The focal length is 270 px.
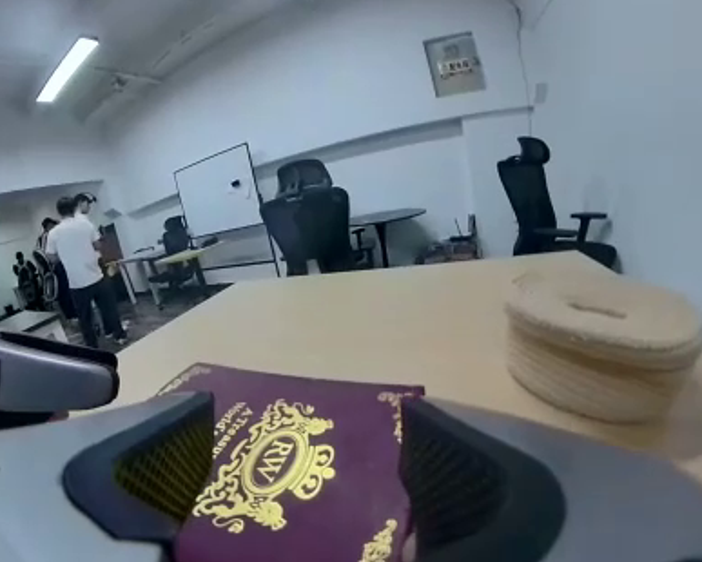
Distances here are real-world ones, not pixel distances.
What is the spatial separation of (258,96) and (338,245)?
2177 mm

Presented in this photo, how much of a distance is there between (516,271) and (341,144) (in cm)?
239.4

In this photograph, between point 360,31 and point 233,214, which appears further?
point 233,214

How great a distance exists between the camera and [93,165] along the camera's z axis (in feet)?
9.568

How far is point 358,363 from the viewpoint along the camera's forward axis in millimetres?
370

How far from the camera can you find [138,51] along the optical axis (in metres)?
1.997

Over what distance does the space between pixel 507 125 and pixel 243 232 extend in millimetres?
2964

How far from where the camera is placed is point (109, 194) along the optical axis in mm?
3317

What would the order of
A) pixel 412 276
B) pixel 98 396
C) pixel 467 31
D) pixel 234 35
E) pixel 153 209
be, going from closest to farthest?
pixel 98 396 → pixel 412 276 → pixel 467 31 → pixel 234 35 → pixel 153 209

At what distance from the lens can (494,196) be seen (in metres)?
2.333

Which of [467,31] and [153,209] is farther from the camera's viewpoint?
[153,209]

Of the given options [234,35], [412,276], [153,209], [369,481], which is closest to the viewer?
[369,481]

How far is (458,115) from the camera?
2.137 meters

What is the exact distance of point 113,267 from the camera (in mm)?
3326

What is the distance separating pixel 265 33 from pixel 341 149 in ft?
5.066

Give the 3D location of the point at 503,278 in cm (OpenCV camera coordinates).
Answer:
(32.2, -0.3, 55.5)

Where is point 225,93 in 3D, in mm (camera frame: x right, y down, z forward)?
(-1347, -2119, 2460)

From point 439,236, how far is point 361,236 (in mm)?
765

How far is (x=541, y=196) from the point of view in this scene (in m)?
1.537

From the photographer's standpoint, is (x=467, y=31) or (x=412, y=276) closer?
(x=412, y=276)

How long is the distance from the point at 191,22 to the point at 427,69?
2.467 metres

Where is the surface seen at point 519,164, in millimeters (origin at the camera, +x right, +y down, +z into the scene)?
(1033, -680, 1470)

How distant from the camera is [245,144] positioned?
2.497m
